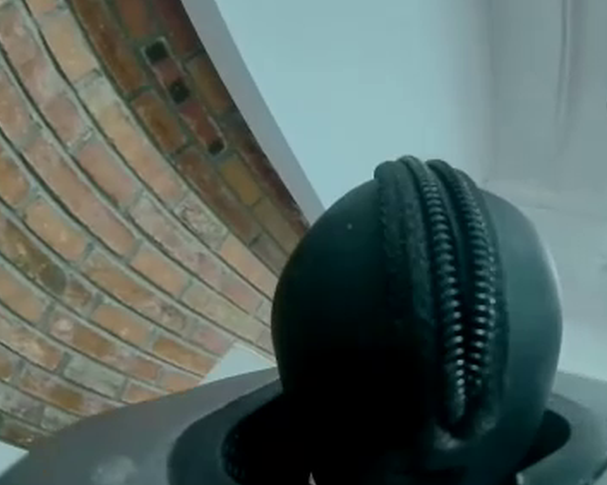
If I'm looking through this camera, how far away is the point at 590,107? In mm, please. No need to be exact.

It's about 925 mm away.

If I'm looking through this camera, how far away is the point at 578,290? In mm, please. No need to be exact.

It's about 1832 mm away.

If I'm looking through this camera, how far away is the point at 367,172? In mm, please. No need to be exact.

It's about 601 mm away.

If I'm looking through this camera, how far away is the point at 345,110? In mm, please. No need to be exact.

It's about 500 mm away.

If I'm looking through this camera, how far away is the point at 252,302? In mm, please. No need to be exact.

It's about 639 mm away.

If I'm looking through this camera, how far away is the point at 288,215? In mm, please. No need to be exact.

It's about 653 mm away.

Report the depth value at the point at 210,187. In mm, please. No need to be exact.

510 mm.

